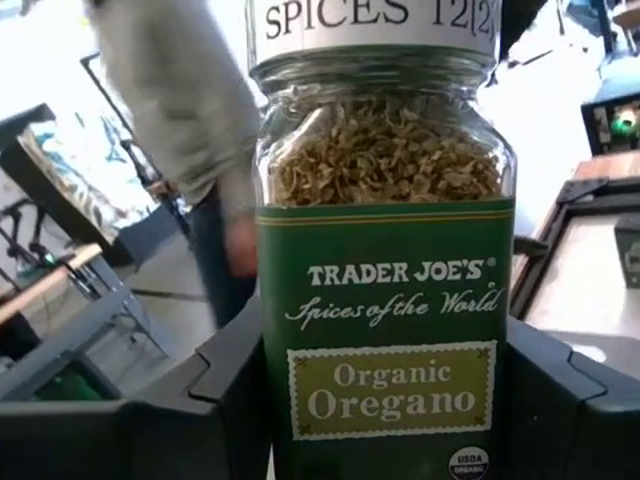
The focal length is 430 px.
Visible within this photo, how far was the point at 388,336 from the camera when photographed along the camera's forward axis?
0.07 metres

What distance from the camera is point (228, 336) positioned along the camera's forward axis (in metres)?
0.08

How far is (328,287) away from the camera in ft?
0.22

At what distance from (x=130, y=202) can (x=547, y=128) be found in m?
3.42

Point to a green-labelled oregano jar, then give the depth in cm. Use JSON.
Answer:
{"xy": [384, 267], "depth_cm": 6.6}

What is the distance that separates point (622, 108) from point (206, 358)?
225.5cm

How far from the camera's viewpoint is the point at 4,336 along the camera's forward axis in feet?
7.88

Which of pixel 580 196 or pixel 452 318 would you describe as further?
pixel 580 196

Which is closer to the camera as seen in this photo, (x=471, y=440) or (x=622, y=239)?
(x=471, y=440)

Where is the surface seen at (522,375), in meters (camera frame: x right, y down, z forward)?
(0.033, 0.022, 0.070)

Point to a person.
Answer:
[184, 120]

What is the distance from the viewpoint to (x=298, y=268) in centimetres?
6.7

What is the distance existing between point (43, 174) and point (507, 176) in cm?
405.1

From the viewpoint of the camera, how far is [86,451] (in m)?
0.04

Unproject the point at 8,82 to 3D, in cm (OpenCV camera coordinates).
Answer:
(-265.7, -134.9, 370.8)

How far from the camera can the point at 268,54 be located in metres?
0.07

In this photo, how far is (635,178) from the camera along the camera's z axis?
24.37 inches

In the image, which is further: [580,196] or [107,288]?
[107,288]
